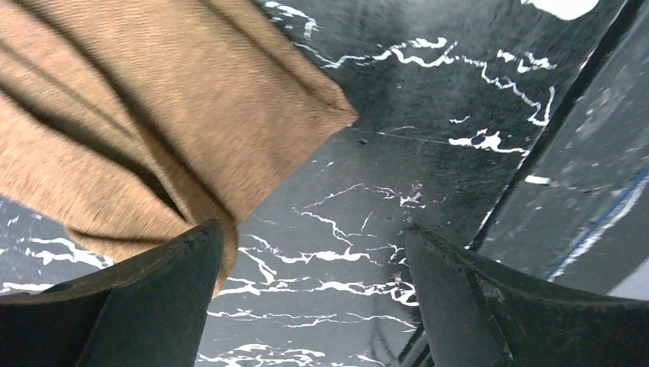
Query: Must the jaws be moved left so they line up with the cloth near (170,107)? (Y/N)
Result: Y
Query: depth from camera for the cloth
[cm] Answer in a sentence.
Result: The distance between the lens and the cloth is 13.9 cm.
